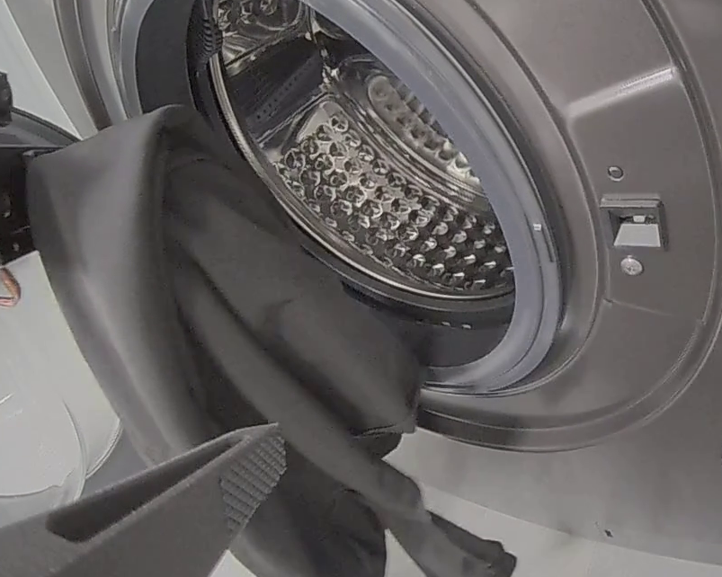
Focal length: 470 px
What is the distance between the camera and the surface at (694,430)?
About 205 mm.

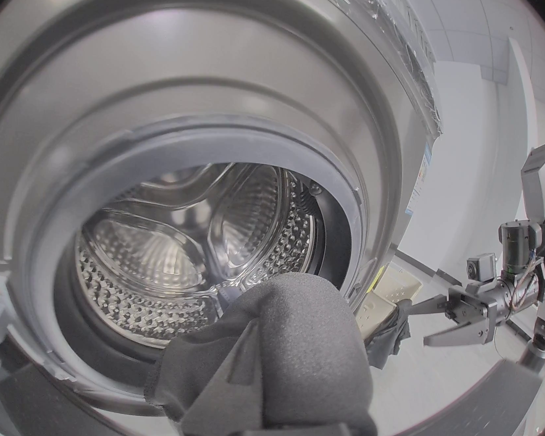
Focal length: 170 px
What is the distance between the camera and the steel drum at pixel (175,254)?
About 373 mm.

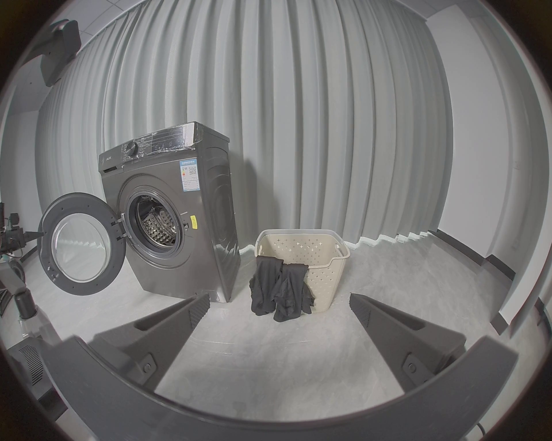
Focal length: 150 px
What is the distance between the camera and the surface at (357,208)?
About 1112 mm.

